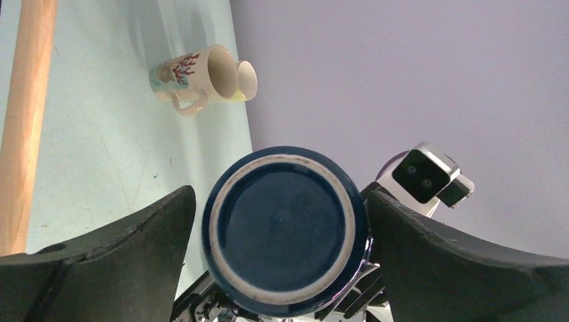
In which lateral direction, left or right, does the wooden handle at pixel (32, 54) sit relative to the gripper?
Left
Determine if the end effector, advanced 7.2cm along its pointing direction, would still be short of the wooden handle at pixel (32, 54). Answer yes or no.
Yes
